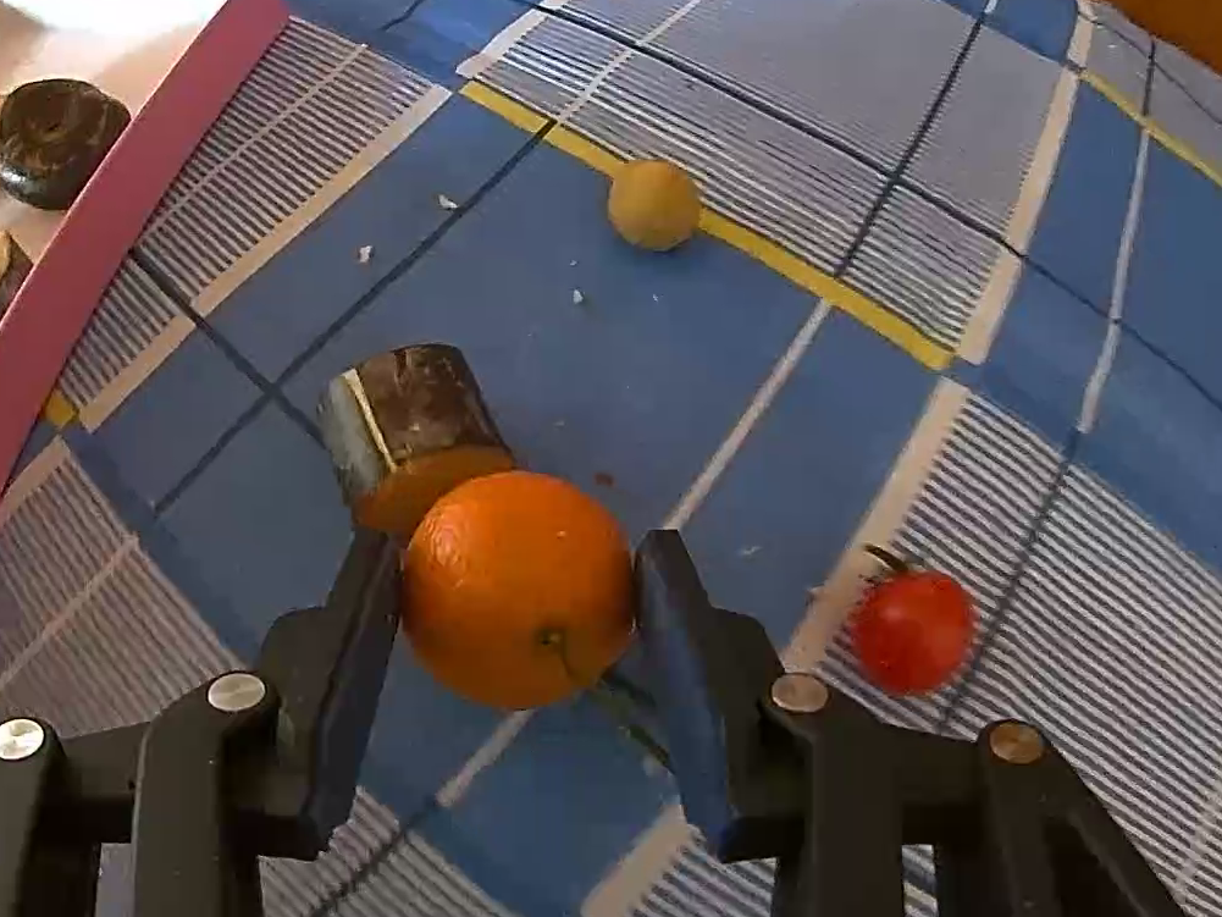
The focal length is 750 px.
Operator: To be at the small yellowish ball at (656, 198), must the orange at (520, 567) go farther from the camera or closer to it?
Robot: farther
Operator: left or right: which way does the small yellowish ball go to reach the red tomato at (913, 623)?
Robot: right
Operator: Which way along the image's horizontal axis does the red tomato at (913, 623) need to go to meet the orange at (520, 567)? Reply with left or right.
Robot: left
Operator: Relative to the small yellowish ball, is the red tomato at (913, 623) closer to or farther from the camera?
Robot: closer
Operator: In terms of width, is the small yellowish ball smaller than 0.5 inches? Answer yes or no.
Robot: no
